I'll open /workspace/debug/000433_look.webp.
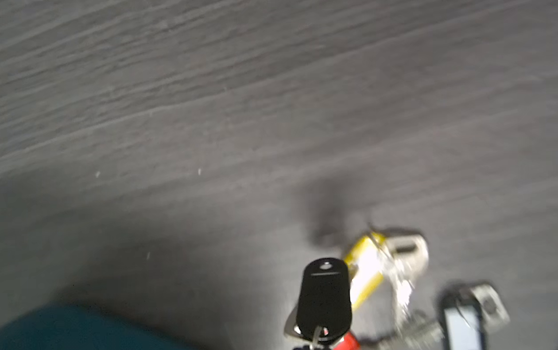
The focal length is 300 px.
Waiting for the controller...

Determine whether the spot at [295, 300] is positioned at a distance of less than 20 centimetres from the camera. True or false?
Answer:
True.
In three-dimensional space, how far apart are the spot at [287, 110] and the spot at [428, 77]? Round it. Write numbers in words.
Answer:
Seven centimetres.
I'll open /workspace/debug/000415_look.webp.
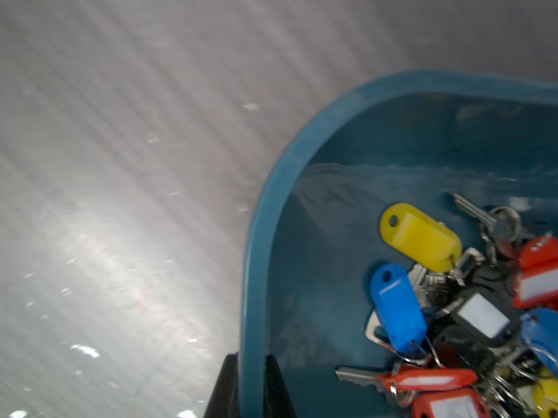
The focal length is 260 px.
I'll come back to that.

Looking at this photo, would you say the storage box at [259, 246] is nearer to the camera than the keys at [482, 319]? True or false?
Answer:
True.
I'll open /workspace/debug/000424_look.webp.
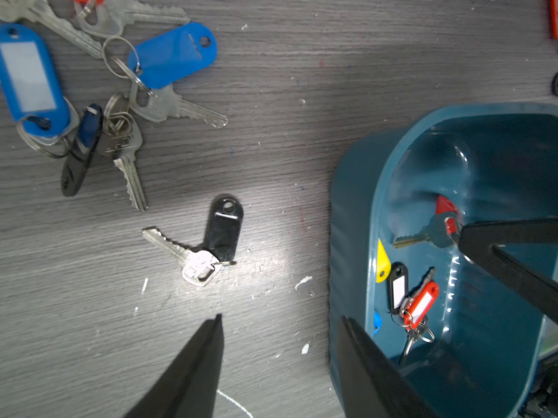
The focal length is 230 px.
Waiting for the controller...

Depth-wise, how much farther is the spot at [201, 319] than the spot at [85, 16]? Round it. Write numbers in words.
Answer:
Six centimetres.
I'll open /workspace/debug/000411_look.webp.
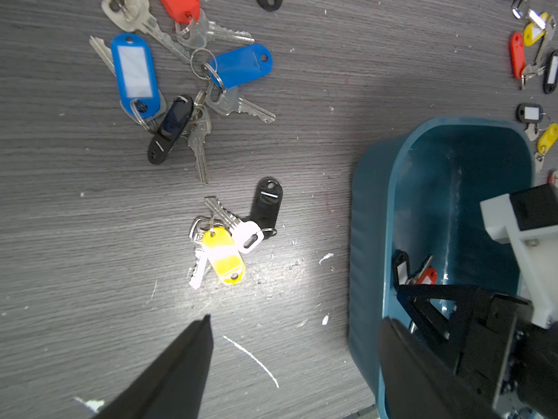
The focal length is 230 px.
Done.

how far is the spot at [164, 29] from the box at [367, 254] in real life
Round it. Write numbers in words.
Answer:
Twenty-one centimetres.
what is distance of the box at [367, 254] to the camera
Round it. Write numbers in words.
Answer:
Eighteen centimetres.
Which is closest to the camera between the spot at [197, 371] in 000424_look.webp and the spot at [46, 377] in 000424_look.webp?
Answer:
The spot at [197, 371] in 000424_look.webp.
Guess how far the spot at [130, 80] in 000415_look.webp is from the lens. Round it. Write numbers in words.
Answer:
Fourteen centimetres.
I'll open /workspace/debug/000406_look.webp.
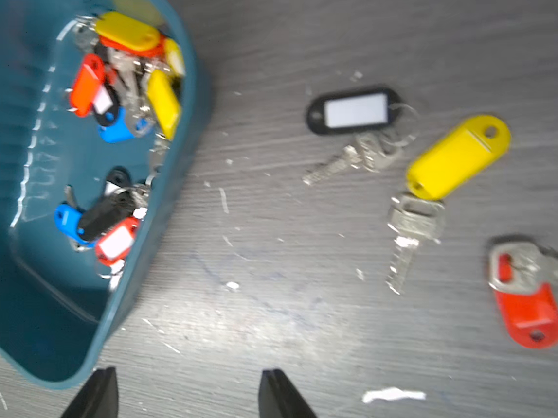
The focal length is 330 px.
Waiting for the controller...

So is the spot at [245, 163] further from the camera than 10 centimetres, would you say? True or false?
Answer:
True.
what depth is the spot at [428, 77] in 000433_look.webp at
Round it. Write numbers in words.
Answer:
Thirteen centimetres.
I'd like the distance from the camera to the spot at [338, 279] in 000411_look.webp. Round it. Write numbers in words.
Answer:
Twenty-three centimetres.
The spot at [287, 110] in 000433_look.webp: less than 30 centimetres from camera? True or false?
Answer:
True.
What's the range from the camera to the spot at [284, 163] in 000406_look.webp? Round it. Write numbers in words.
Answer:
Twenty-one centimetres.
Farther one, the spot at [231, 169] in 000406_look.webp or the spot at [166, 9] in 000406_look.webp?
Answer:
The spot at [231, 169] in 000406_look.webp.
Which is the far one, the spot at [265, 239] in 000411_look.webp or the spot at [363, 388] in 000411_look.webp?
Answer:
The spot at [363, 388] in 000411_look.webp.
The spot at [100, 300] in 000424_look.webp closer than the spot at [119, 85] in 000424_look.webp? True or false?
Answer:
False.
